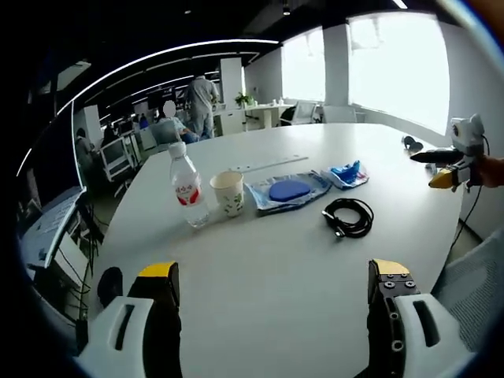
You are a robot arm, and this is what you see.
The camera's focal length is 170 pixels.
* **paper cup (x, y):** (229, 193)
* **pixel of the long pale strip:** (264, 164)
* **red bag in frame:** false
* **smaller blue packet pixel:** (346, 175)
